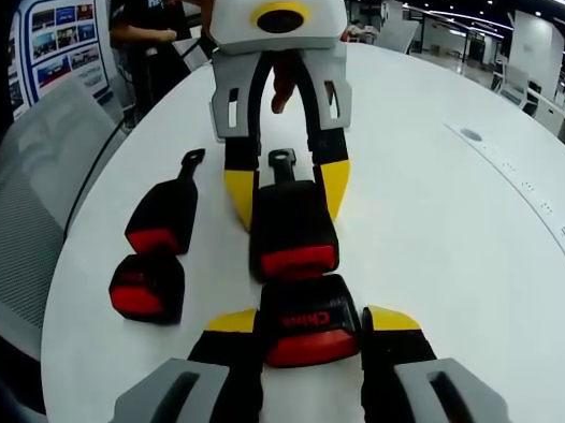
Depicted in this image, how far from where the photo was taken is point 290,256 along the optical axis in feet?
0.412

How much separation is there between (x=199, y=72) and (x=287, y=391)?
3.645 ft

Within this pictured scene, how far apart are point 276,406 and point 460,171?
0.935 feet

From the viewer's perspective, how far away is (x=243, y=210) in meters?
0.161

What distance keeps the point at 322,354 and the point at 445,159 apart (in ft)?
0.845

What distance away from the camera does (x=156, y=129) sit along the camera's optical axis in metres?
0.384

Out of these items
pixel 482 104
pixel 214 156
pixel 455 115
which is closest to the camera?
pixel 214 156

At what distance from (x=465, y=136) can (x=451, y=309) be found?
0.958 feet

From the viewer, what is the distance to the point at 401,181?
19.9 centimetres

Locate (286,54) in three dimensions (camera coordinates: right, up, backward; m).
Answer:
(0.000, 0.112, -0.134)

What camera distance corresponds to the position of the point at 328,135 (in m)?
0.149

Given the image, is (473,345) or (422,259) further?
(422,259)

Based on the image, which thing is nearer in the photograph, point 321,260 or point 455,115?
point 321,260

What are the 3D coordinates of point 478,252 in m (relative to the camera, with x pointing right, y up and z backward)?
(0.157, -0.034, -0.131)

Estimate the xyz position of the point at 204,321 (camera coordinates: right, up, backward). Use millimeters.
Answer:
(-51, -70, -128)

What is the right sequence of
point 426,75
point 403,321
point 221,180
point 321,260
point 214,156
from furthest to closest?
point 426,75, point 214,156, point 221,180, point 321,260, point 403,321

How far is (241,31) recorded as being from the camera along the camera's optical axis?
96 millimetres

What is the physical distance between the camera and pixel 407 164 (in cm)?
21.7

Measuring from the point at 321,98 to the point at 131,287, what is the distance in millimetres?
174

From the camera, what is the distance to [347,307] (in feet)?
0.339

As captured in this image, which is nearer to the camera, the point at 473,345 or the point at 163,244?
the point at 473,345

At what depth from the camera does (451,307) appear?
0.109 meters

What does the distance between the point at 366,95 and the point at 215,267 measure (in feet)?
1.329
